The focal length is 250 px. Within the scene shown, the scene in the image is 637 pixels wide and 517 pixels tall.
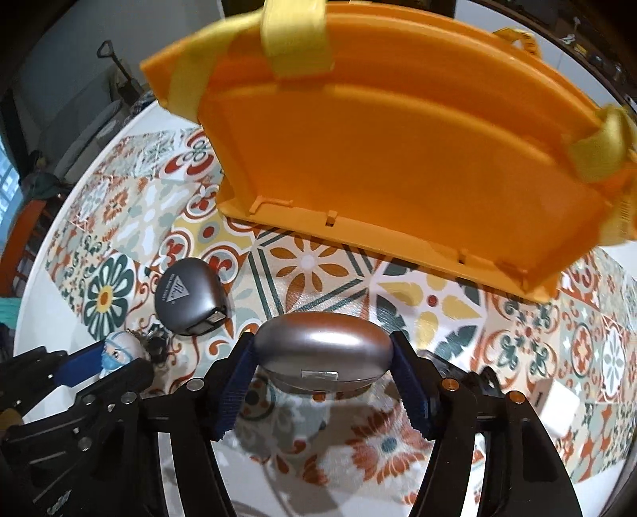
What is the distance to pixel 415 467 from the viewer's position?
112mm

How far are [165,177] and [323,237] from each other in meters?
0.216

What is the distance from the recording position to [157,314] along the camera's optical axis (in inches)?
5.60

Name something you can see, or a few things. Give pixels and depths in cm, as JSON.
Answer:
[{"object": "orange tote", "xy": [398, 159], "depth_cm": 9.8}, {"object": "silver case", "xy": [323, 348], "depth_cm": 9.2}, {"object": "tiled table", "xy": [311, 263], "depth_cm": 17.3}]

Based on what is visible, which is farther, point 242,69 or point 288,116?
point 288,116

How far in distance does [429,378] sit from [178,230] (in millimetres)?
220

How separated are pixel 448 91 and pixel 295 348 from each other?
0.111 metres

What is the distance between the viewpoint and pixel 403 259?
0.155 meters

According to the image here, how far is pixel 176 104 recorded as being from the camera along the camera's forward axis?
8.1 cm

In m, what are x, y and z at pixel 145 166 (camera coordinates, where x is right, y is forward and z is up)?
(-0.242, 0.248, 0.148)

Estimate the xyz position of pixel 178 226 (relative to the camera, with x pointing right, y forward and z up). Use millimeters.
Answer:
(-132, 196, 44)

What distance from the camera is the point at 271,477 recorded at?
11.6 centimetres

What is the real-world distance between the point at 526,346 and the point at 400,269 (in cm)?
12.3

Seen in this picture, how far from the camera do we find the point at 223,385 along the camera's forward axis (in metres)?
0.072

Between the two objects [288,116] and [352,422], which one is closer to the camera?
[288,116]

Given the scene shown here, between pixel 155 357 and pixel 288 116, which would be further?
pixel 155 357

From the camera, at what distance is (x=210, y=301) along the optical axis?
140mm

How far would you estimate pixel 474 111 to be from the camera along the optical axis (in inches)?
2.31
